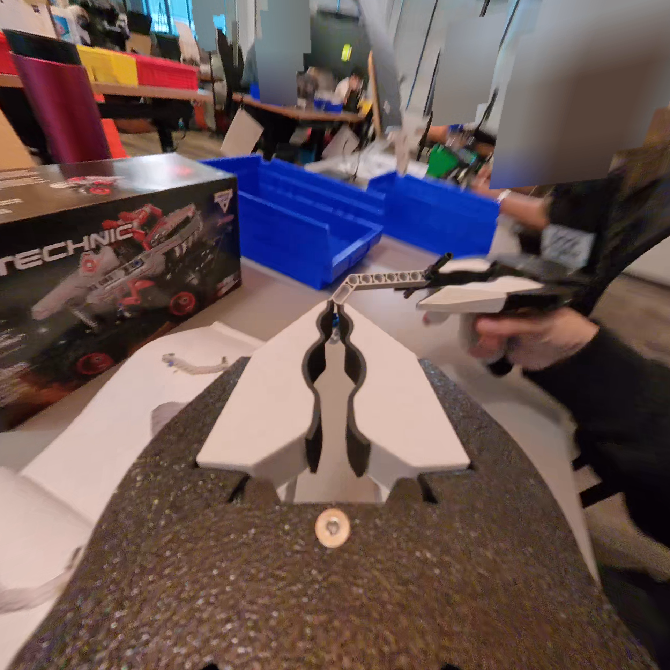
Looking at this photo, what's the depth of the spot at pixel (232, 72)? 282.0 cm.
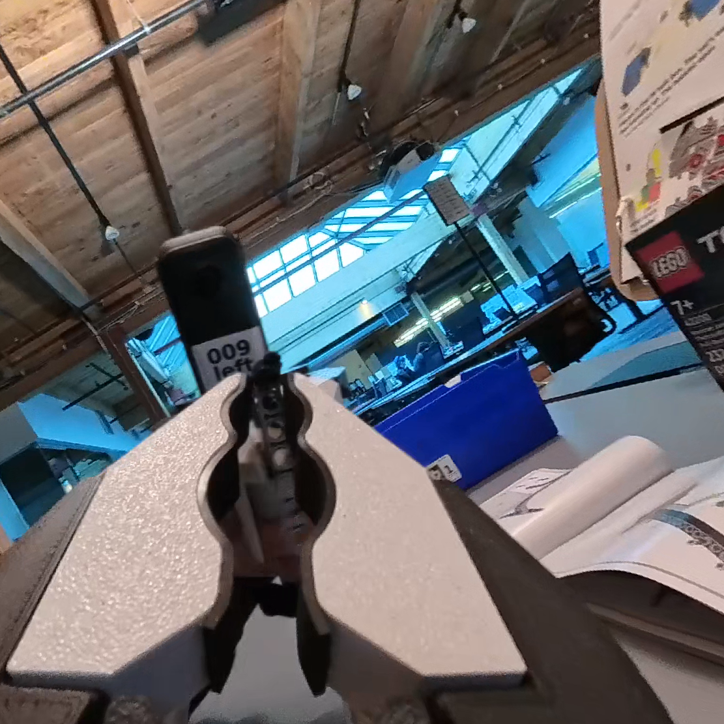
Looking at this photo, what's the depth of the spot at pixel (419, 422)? 58.8 cm.
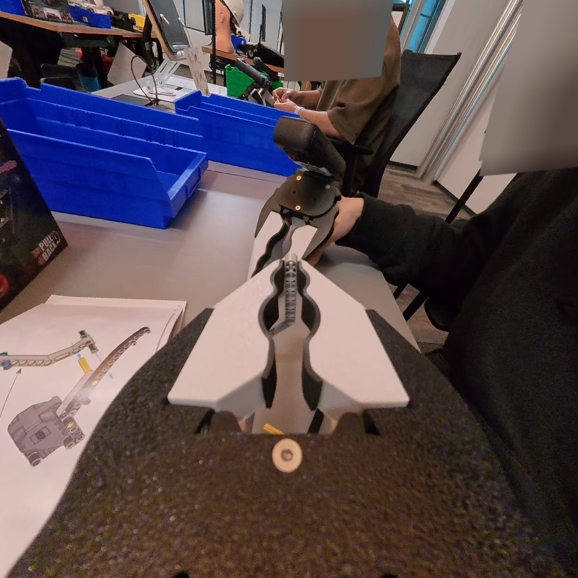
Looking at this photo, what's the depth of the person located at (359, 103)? 83.2 cm.
